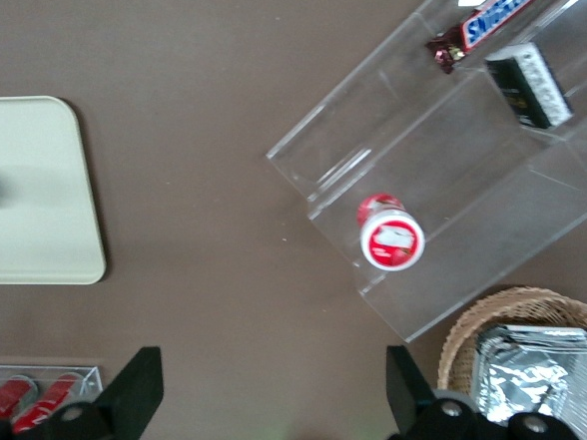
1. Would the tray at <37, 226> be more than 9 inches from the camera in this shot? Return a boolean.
true
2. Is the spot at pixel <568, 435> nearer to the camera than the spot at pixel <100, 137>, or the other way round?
spot at pixel <568, 435>
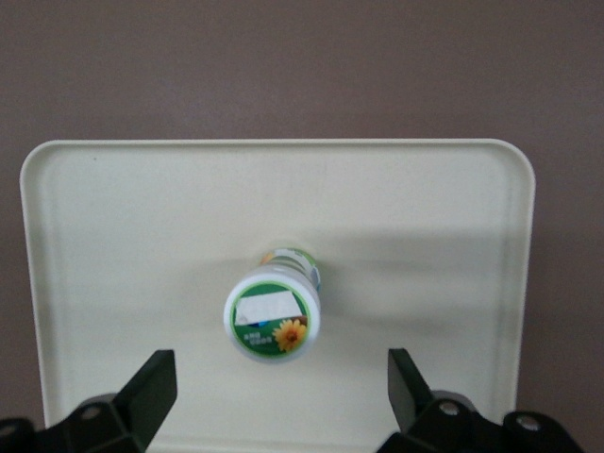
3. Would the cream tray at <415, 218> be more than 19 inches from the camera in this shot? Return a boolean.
false
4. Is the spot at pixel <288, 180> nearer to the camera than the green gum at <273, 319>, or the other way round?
green gum at <273, 319>
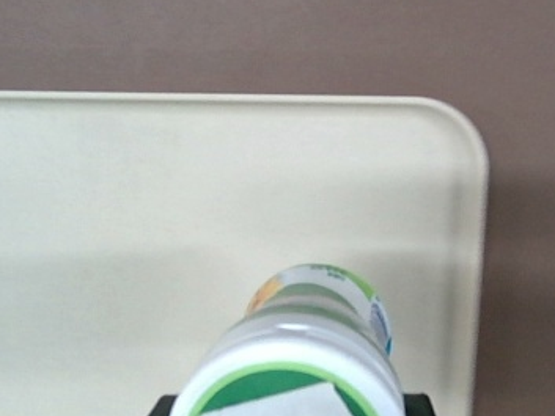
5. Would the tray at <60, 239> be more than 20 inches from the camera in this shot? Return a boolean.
false
